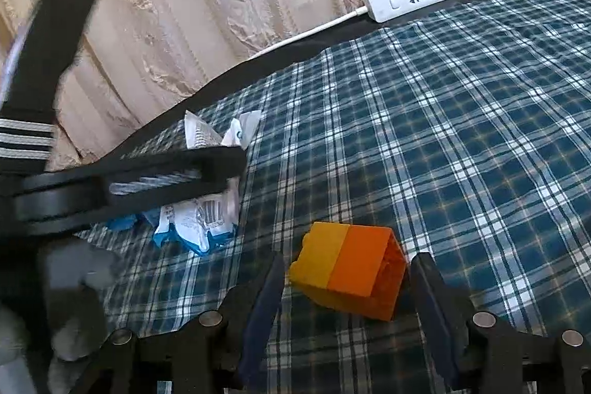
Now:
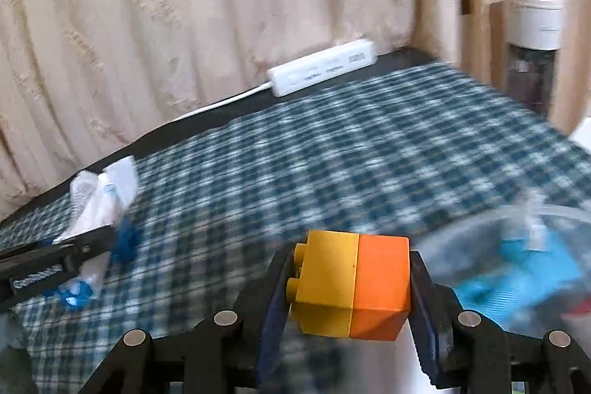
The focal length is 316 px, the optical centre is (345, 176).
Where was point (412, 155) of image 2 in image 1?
[580, 87]
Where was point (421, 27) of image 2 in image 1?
out of view
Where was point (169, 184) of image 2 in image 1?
hidden
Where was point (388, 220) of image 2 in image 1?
[584, 177]
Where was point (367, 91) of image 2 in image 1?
[490, 13]
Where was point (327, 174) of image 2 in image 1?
[469, 108]
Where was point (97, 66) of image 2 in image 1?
[145, 7]
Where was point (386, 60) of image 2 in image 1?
out of view
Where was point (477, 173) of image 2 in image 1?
out of view
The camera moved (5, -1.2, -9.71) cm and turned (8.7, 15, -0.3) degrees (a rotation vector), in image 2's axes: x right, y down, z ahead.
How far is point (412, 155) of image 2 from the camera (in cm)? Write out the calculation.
Match in image 1: (580, 87)
Lens distortion: too large to triangulate
Depth ~ 31.8 cm
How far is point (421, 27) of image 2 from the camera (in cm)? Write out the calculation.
Match in image 1: out of view, so can't triangulate
Depth ~ 52.0 cm
